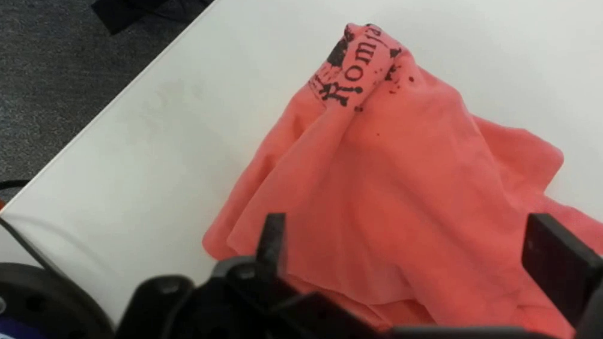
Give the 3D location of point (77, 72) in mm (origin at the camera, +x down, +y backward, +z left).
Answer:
(-223, -1038, 516)

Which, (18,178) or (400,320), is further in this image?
(18,178)

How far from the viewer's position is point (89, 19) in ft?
3.341

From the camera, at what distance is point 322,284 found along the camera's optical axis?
1.038ft

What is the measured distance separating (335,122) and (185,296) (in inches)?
7.21

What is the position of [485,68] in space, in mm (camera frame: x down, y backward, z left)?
(-80, -344, -146)

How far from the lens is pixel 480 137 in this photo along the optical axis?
29.5 centimetres

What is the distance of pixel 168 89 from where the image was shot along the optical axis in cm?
33.2

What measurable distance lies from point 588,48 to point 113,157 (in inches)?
15.03

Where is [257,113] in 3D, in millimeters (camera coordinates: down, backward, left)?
(-43, -340, 34)

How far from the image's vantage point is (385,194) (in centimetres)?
30.2

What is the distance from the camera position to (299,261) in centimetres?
30.3

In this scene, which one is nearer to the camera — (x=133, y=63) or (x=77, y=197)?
(x=77, y=197)

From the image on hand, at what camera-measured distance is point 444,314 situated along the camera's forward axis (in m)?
0.331

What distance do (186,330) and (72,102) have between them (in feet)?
3.578

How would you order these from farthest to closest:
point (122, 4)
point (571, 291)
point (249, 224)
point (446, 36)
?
point (122, 4) > point (446, 36) > point (249, 224) > point (571, 291)

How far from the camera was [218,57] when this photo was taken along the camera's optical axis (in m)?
0.330

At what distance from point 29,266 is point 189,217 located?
12.4 cm

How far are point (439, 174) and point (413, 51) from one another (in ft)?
0.356

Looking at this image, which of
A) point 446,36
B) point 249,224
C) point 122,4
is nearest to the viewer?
point 249,224

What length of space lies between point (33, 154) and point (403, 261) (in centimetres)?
102.9

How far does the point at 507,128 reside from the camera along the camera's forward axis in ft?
1.064

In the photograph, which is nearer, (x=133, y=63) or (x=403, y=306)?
(x=403, y=306)
